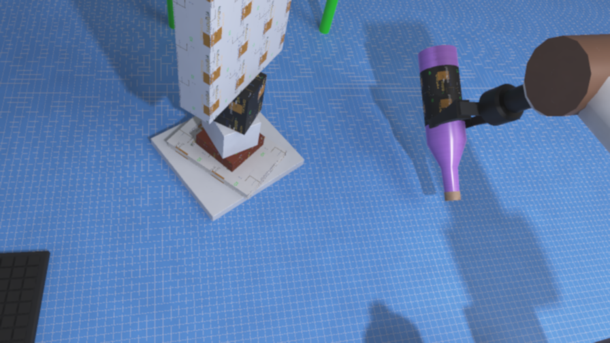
What is the depth value of the bottle located at x=435, y=100? Measure in millimeters. -> 854 millimeters
camera to the surface at x=384, y=118 distance pls
Measure in millimeters. -> 1043 millimeters
Please determine how far apart the bottle located at x=435, y=100 and the surface at x=448, y=212 are. Measure in millimeters. -> 243 millimeters
